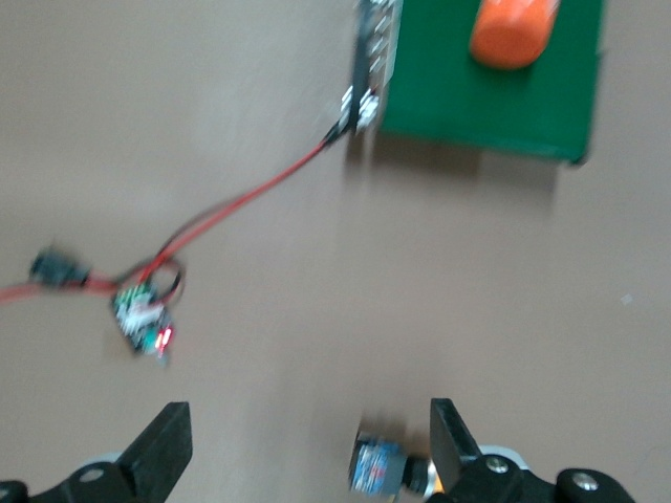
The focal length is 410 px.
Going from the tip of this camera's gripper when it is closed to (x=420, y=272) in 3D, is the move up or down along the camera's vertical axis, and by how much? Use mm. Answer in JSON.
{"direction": "up", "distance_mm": 48}

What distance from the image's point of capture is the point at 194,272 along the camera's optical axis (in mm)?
333

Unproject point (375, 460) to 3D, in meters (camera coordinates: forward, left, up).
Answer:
(0.317, -0.029, -0.161)

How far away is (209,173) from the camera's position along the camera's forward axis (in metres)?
0.335

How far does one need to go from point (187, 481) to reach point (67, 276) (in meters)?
0.191

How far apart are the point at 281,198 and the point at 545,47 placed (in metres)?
0.226

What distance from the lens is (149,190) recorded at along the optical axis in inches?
13.01

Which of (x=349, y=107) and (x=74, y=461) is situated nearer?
(x=349, y=107)

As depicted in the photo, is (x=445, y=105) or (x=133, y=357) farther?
(x=133, y=357)

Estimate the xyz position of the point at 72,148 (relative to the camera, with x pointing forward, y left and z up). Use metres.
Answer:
(0.326, 0.215, 0.087)

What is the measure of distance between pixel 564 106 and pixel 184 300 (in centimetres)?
32.5

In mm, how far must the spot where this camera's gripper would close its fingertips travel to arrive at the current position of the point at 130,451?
70

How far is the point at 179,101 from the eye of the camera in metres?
0.333

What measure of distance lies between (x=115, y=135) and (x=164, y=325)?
0.523 ft

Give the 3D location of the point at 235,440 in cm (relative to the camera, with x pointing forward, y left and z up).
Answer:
(33.4, 8.6, -15.3)

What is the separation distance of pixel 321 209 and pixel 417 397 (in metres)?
0.181

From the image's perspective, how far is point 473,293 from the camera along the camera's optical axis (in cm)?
35.2

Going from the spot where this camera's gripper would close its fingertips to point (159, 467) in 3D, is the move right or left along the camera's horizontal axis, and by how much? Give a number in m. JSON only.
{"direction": "left", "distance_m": 0.044}

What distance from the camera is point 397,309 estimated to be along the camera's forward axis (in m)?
0.346

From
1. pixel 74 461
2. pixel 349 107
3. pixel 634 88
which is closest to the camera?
pixel 349 107

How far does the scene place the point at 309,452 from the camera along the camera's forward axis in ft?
1.115

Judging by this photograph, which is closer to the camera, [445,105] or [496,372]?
[445,105]

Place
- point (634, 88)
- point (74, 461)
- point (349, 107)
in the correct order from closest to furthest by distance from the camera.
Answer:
point (349, 107), point (74, 461), point (634, 88)

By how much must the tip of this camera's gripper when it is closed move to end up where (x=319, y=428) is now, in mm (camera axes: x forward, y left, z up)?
(176, 6, -82)

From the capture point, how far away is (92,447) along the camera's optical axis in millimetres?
324

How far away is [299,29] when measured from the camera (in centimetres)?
34.2

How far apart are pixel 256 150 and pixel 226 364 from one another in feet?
0.587
